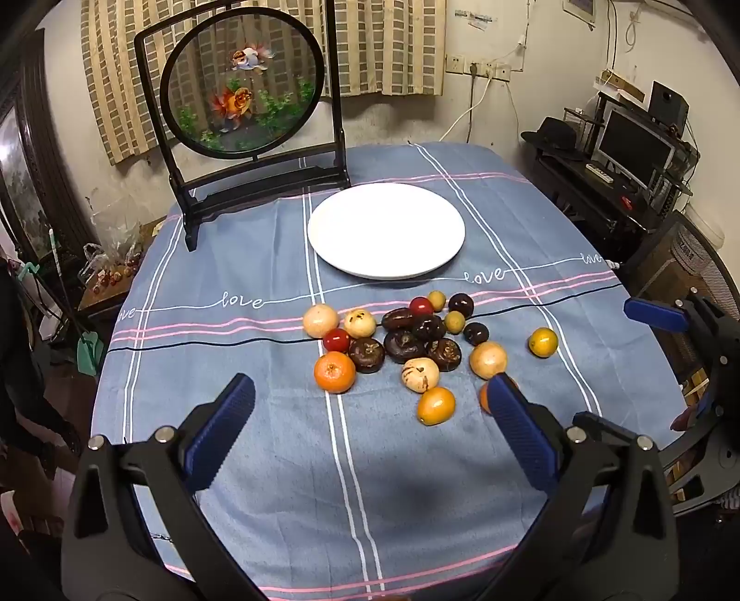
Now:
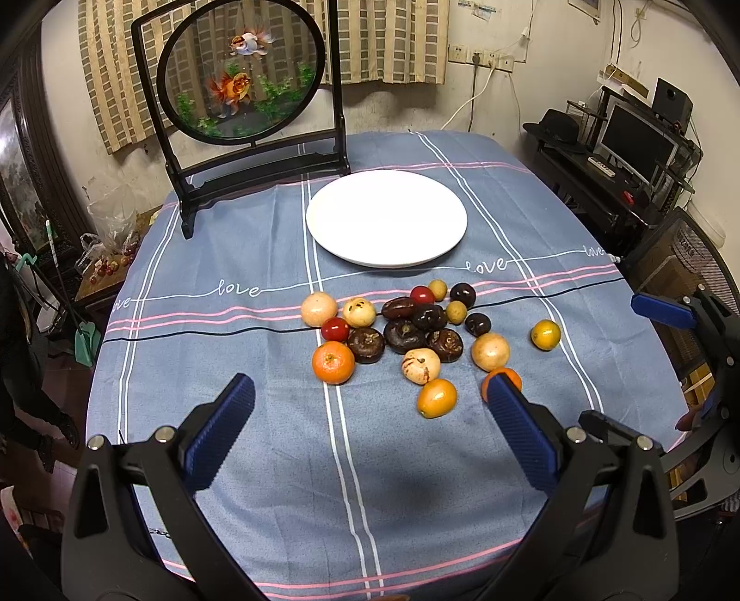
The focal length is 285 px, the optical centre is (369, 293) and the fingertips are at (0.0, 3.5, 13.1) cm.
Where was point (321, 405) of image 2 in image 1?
[323, 413]
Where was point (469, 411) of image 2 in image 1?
[468, 418]
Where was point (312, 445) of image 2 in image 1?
[314, 453]
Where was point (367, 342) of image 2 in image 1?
[367, 352]
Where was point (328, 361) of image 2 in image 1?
[330, 371]
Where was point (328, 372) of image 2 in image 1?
[330, 382]
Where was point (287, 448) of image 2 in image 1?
[290, 456]
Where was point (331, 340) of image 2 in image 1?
[332, 351]
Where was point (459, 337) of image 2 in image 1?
[458, 346]
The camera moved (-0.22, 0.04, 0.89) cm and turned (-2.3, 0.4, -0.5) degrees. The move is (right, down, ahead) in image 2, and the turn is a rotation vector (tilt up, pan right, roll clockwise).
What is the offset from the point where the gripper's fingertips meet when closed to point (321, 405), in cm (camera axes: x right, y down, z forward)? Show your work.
Same point in image 1: (323, 413)
Lens distortion: small
With the camera's turn undone = (323, 413) rotated by (2.3, -0.4, 0.5) degrees = (321, 399)
Parallax in y = 399 - 405 = -6 px, too small to triangulate
Depth: about 28.6 cm
Right of the camera: about -5.2 cm
Down from the camera: about 12.0 cm
Offset = (right, down, depth) - fingertips = (-5.2, 12.0, 28.6) - (0.0, 3.5, 13.1) = (-5.2, 8.5, 15.5) cm
Is that point where the fingertips would close? no
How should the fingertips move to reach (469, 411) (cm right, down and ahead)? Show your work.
Same point in image 1: (468, 418)
Lens distortion: too large to triangulate
Depth: about 27.5 cm
Right of the camera: about 10.8 cm
Down from the camera: about 12.8 cm
Offset = (right, down, depth) - fingertips = (10.8, 12.8, 27.5) - (0.0, 3.5, 13.1) = (10.8, 9.3, 14.4) cm
Is that point where the fingertips would close? no
